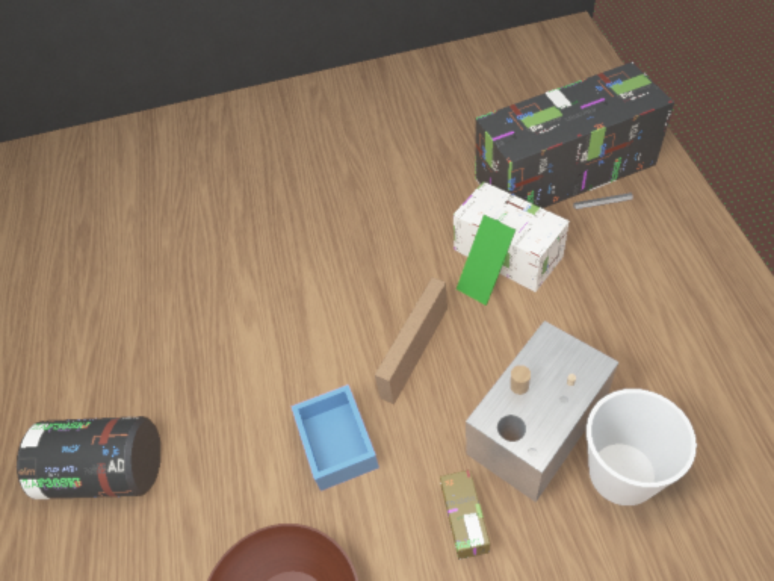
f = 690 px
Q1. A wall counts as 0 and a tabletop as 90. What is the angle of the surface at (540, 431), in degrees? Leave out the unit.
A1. 90

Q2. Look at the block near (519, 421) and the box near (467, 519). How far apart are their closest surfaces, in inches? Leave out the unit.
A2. 0.8

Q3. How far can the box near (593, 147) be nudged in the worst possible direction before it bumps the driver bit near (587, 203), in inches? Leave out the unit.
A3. 0.5

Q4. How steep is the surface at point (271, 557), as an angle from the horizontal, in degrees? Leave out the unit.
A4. 46

